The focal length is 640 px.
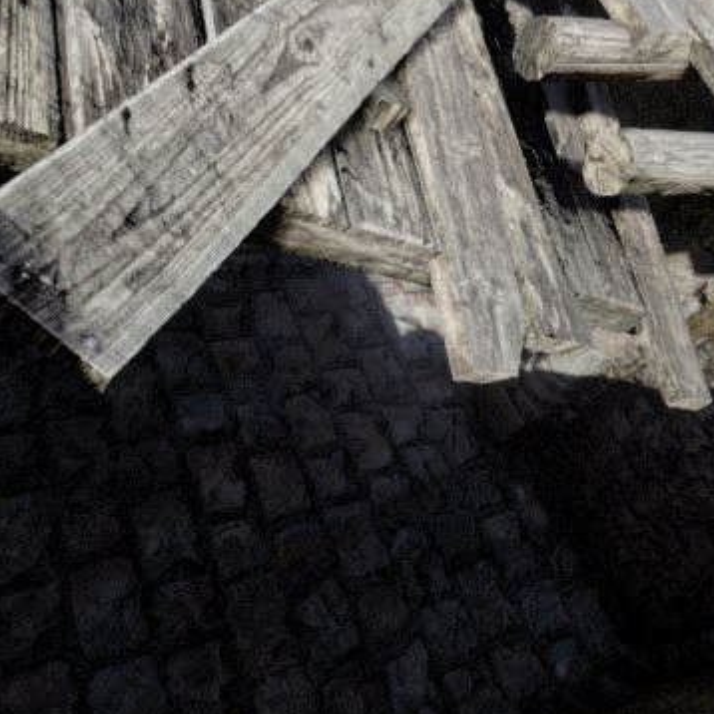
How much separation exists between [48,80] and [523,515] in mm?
9553

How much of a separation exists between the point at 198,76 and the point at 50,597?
21.3 feet

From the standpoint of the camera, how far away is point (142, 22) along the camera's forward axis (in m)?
2.46

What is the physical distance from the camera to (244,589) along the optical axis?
7.80 meters

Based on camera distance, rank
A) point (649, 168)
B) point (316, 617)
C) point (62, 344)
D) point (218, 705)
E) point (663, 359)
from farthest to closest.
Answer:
1. point (316, 617)
2. point (218, 705)
3. point (663, 359)
4. point (649, 168)
5. point (62, 344)

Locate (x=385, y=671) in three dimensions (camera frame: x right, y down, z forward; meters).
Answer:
(0.36, 3.98, 7.86)

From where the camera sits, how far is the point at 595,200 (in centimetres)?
500

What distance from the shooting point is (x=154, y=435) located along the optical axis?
28.1ft

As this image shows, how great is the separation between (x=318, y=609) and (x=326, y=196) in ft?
21.5

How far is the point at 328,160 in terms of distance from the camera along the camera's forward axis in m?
2.89

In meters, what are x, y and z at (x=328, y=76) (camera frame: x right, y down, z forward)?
(-0.13, -1.22, 2.87)

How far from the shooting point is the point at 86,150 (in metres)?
1.96

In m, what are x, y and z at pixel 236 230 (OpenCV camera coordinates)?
(-0.42, -0.43, 2.22)

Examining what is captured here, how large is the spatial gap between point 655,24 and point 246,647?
281 inches

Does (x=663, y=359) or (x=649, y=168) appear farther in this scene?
(x=663, y=359)

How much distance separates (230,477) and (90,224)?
23.3ft

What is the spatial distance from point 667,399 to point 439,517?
5.39 metres

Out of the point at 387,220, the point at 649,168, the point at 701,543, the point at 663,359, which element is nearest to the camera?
the point at 387,220

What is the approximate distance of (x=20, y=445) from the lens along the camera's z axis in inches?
307

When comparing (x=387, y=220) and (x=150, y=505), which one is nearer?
(x=387, y=220)

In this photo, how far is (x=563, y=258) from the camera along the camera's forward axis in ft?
13.7

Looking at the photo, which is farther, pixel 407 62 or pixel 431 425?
pixel 431 425

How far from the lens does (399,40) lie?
3371 millimetres
